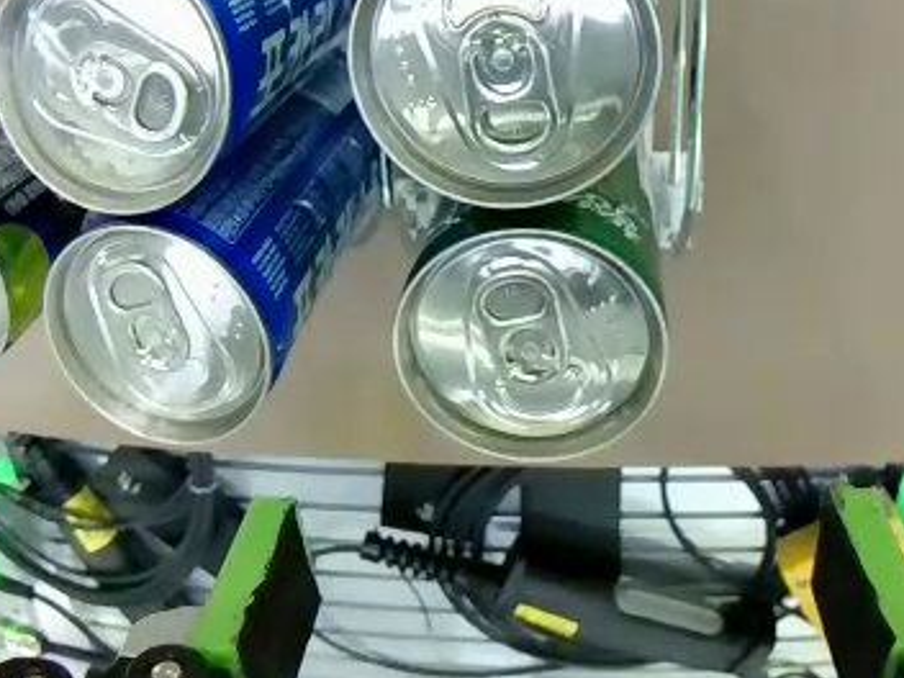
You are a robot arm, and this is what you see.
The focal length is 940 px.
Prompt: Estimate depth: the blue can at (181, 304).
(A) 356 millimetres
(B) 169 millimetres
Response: B

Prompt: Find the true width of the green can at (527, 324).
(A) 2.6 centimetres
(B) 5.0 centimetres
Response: B

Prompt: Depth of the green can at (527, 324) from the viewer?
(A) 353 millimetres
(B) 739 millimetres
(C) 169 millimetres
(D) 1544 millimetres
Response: C

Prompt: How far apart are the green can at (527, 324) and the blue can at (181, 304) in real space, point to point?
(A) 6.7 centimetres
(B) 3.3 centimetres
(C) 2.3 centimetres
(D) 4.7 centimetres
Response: A

